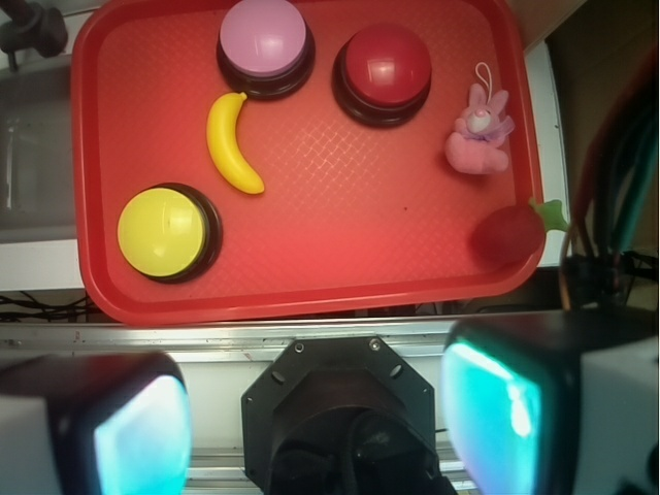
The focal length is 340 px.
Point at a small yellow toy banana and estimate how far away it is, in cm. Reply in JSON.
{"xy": [234, 142], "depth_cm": 28.6}
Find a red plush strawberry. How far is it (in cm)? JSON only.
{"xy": [510, 235], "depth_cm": 27.4}
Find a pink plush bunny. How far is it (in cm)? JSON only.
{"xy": [476, 135], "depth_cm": 28.5}
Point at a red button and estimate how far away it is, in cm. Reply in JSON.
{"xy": [384, 70], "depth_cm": 26.7}
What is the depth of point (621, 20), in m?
0.233
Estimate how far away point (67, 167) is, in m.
0.300
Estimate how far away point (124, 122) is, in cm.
29.9
